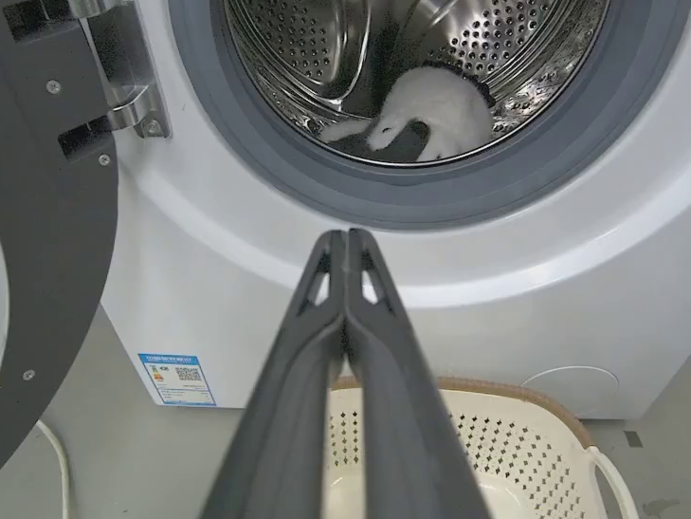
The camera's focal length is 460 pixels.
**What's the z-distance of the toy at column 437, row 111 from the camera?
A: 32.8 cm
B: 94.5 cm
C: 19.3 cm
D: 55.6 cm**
D

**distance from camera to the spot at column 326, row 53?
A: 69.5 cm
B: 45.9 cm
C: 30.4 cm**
A

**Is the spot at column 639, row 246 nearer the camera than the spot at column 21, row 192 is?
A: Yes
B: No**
B

